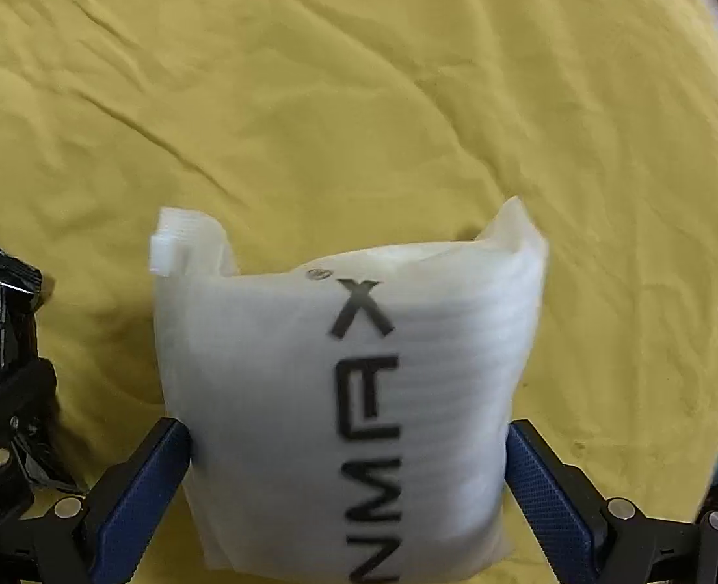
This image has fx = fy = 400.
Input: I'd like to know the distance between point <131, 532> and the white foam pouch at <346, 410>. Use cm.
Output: About 6cm
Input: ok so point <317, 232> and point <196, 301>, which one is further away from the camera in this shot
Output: Point <317, 232>
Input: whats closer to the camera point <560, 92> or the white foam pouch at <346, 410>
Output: The white foam pouch at <346, 410>
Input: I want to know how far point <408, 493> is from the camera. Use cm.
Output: About 9cm
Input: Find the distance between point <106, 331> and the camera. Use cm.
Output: About 11cm
